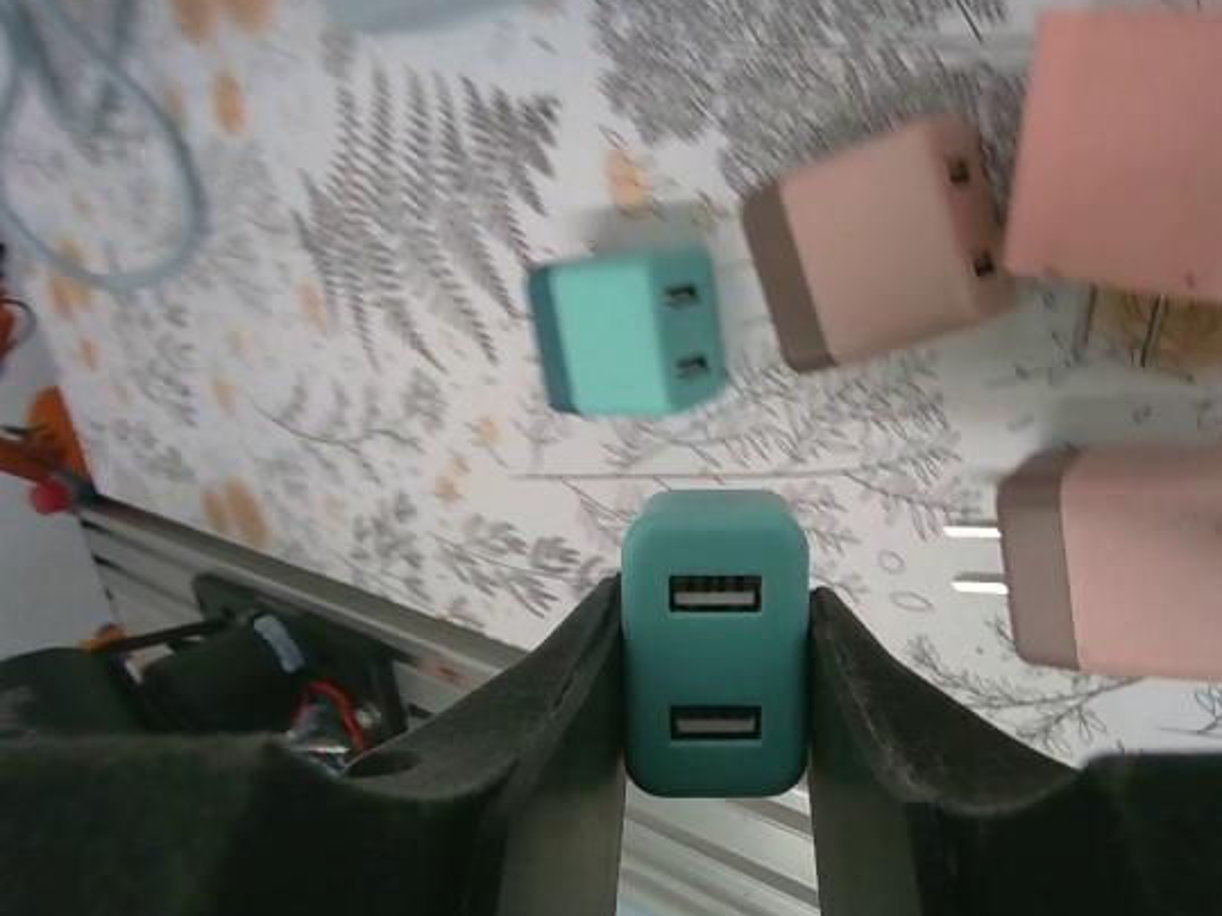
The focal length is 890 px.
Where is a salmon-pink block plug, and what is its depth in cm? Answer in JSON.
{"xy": [1161, 153], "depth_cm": 13.6}
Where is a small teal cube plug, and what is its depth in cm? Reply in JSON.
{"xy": [624, 336], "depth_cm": 22.0}
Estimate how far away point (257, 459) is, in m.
0.436
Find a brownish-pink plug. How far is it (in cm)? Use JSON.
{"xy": [873, 243], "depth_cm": 17.1}
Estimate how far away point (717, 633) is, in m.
0.119
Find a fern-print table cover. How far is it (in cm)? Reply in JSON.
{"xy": [411, 248], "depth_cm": 30.4}
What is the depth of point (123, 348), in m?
0.496
